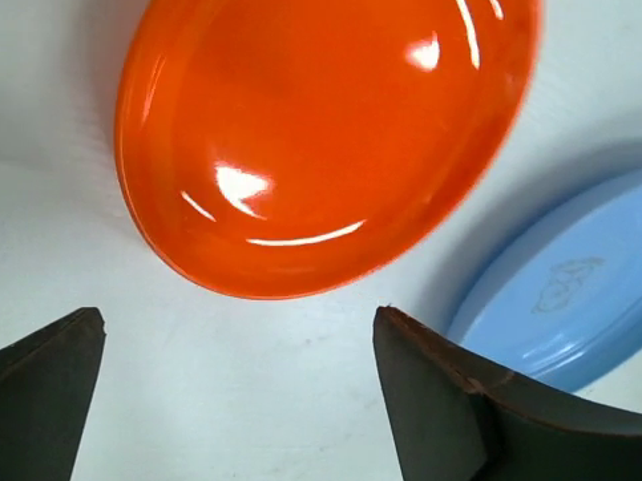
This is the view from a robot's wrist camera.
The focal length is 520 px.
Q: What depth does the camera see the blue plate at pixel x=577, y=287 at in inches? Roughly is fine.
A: 13in
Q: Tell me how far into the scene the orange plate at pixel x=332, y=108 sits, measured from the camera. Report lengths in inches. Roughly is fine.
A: 7in
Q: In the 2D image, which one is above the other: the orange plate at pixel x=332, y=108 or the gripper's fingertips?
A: the orange plate at pixel x=332, y=108
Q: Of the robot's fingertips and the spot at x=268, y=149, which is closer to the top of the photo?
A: the spot at x=268, y=149
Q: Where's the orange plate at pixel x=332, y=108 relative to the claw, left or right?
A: right
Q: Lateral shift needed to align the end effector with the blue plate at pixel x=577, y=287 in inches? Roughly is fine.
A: 8in to the right
